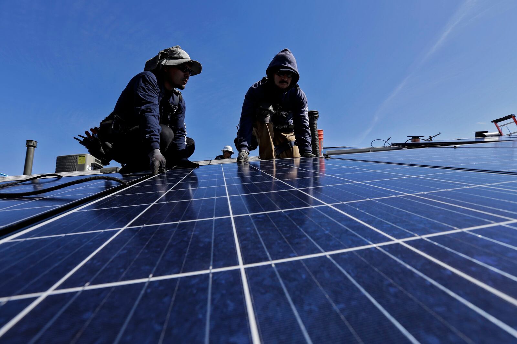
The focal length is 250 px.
<question>What is the real-world size of the gray bucket hat at pixel <172, 60> at its longest?</question>
<answer>0.34 m</answer>
<question>Exceeds 1 m in width: the worker wearing hoodie at pixel <275, 114>? Yes or no?</question>
<answer>no</answer>
<question>Determine whether the dark jacket at pixel <279, 101> is narrower than 0.3 m. Yes or no?</question>
<answer>no</answer>
<question>what's the real distance the gray bucket hat at pixel <172, 60> to the worker wearing hoodie at pixel <275, 114></question>
<answer>0.84 m</answer>
<question>between the gray bucket hat at pixel <172, 60> and the dark jacket at pixel <279, 101> which is further from camera</question>
<answer>the dark jacket</answer>
